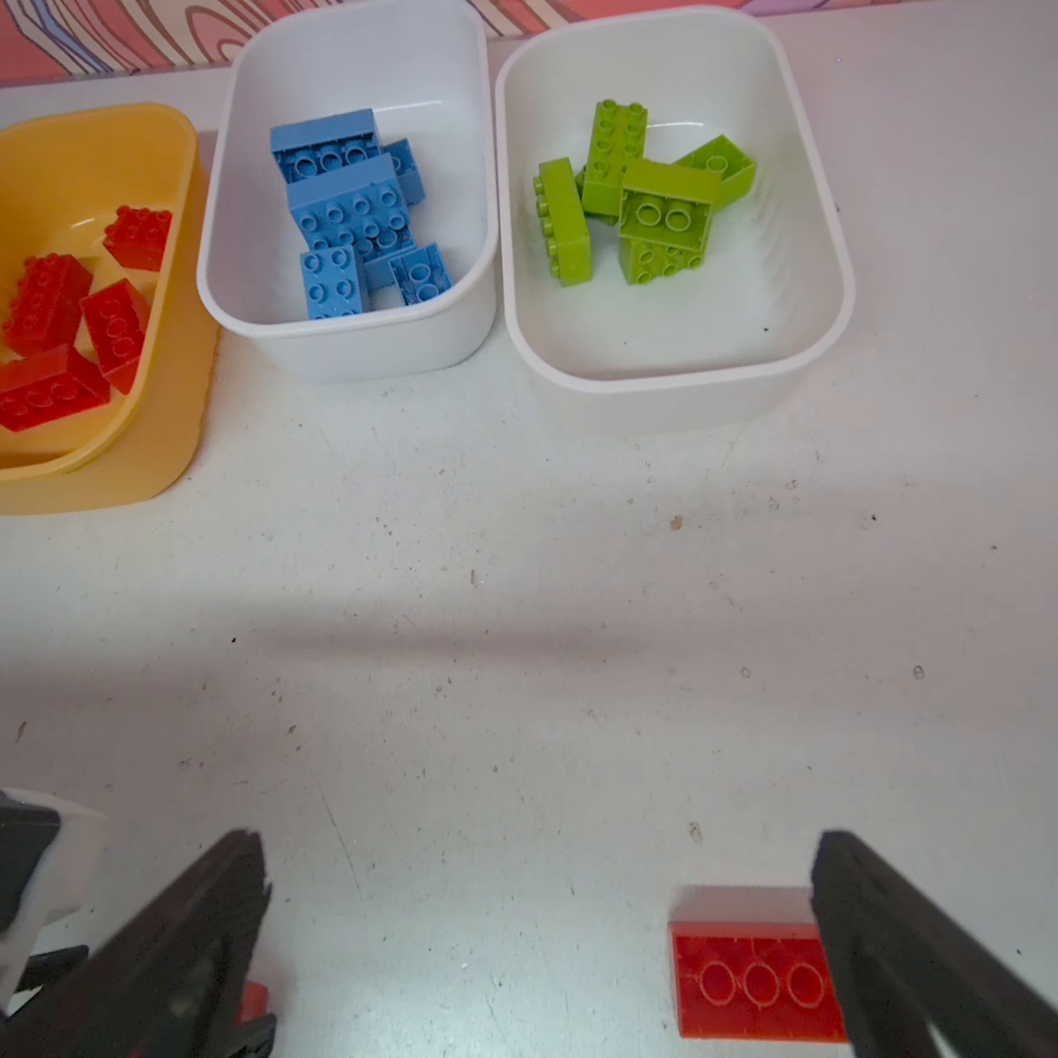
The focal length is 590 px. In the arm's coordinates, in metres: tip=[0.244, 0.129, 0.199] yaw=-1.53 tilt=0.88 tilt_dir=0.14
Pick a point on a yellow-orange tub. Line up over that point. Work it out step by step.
Yellow-orange tub: at (38, 486)
Where the gripper would land: (578, 821)
Gap right in the picture ≈ -0.260 m
Gap up in the picture ≈ 0.146 m
Picture right, in the arm's axes = (cos(yaw), sin(yaw)) = (cos(-1.53), sin(-1.53)) = (0.041, -0.999)
Picture up, in the arm's axes = (-sin(yaw), cos(yaw)) = (0.999, 0.041)
Move = gap right × picture right + gap up × picture up = -0.260 × (0.041, -0.999) + 0.146 × (0.999, 0.041) = (0.135, 0.266) m
New position = tip + move = (0.244, 0.129) + (0.135, 0.266) = (0.379, 0.395) m
Distance to move = √(0.135² + 0.266²) = 0.298 m
Lined up before the move (within 0.02 m)? 0.298 ≥ 0.02, so no
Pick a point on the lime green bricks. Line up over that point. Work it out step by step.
Lime green bricks: at (642, 201)
Where the gripper would land: (578, 821)
Gap right in the picture ≈ 0.048 m
Gap up in the picture ≈ 0.279 m
Picture right, in the arm's axes = (cos(yaw), sin(yaw)) = (cos(-1.53), sin(-1.53)) = (0.041, -0.999)
Picture up, in the arm's axes = (-sin(yaw), cos(yaw)) = (0.999, 0.041)
Move = gap right × picture right + gap up × picture up = 0.048 × (0.041, -0.999) + 0.279 × (0.999, 0.041) = (0.281, -0.037) m
New position = tip + move = (0.244, 0.129) + (0.281, -0.037) = (0.525, 0.092) m
Distance to move = √(0.281² + (-0.037)²) = 0.283 m
Lined up before the move (within 0.02 m)? 0.283 ≥ 0.02, so no
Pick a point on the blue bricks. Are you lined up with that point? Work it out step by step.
Blue bricks: at (349, 210)
Where the gripper would land: (578, 821)
Gap right in the picture ≈ -0.118 m
Gap up in the picture ≈ 0.305 m
Picture right, in the arm's axes = (cos(yaw), sin(yaw)) = (cos(-1.53), sin(-1.53)) = (0.041, -0.999)
Picture up, in the arm's axes = (-sin(yaw), cos(yaw)) = (0.999, 0.041)
Move = gap right × picture right + gap up × picture up = -0.118 × (0.041, -0.999) + 0.305 × (0.999, 0.041) = (0.300, 0.130) m
New position = tip + move = (0.244, 0.129) + (0.300, 0.130) = (0.544, 0.259) m
Distance to move = √(0.300² + 0.130²) = 0.327 m
Lined up (within 0.02 m)? 0.327 ≥ 0.02, so no
